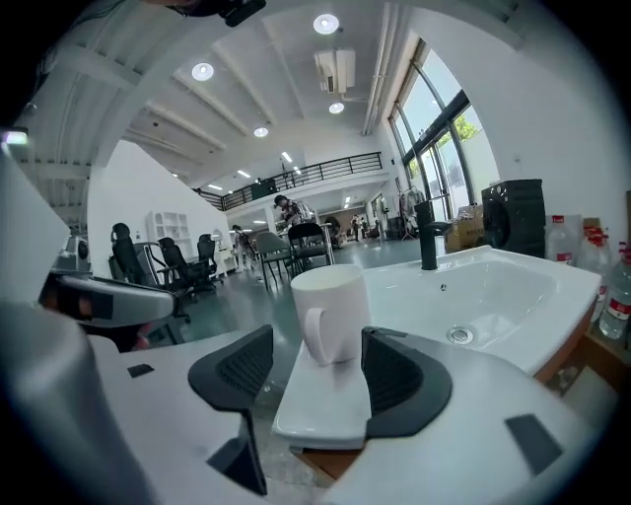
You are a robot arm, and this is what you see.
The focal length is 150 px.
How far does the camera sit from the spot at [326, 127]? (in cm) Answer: 499.4cm.
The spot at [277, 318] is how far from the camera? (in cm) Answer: 122.6cm.
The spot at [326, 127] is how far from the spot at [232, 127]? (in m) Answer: 3.846m.
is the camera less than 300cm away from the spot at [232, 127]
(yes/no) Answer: No.
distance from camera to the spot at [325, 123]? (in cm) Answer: 492.5cm.
